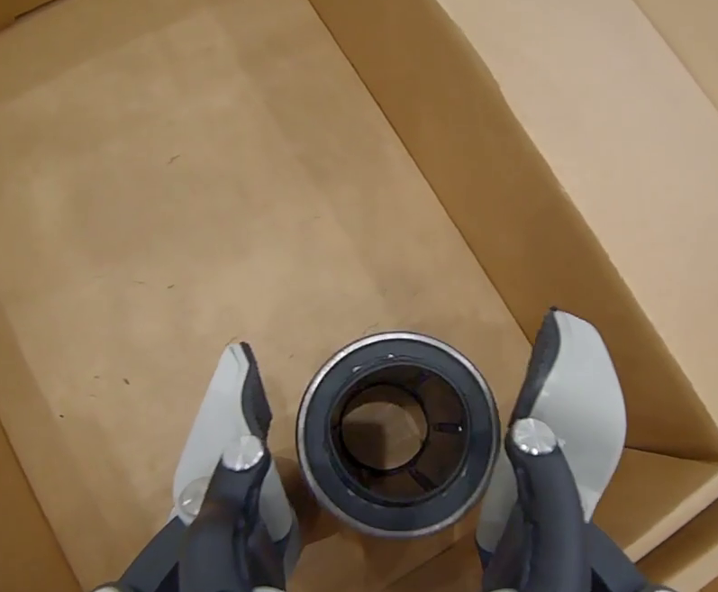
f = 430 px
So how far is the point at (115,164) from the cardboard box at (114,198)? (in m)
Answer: About 0.016m.
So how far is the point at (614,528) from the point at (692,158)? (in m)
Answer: About 0.162m.
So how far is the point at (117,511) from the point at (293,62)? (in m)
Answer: About 0.204m.
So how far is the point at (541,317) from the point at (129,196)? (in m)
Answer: About 0.177m.
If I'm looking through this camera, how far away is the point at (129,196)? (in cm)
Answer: Approximately 19.4cm.
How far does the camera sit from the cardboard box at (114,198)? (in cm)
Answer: It's 19.4cm away.
